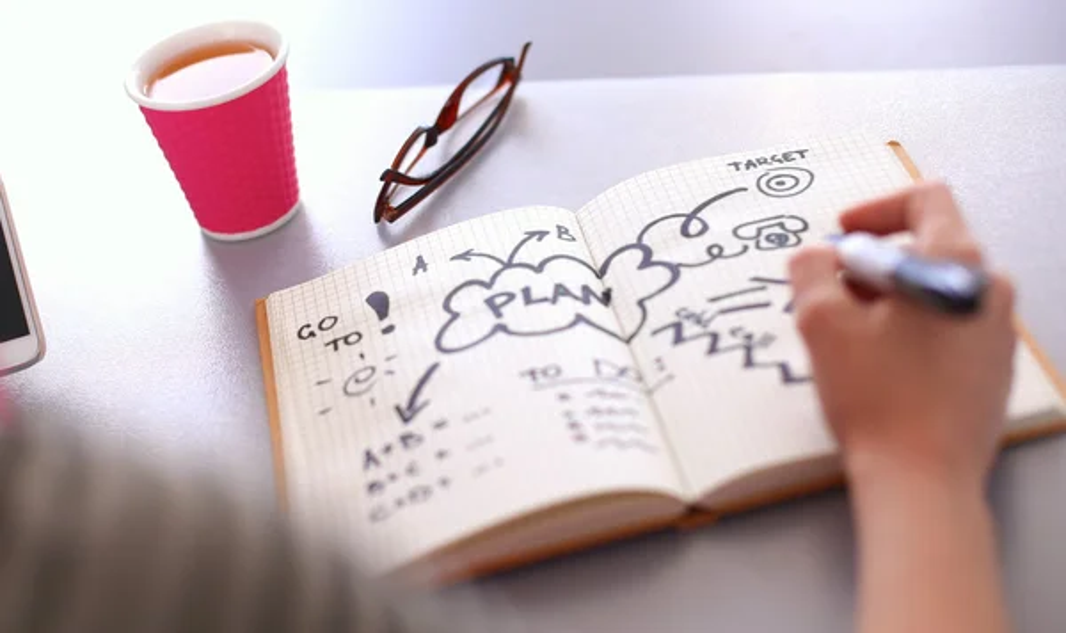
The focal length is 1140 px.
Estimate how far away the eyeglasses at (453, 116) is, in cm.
82.1
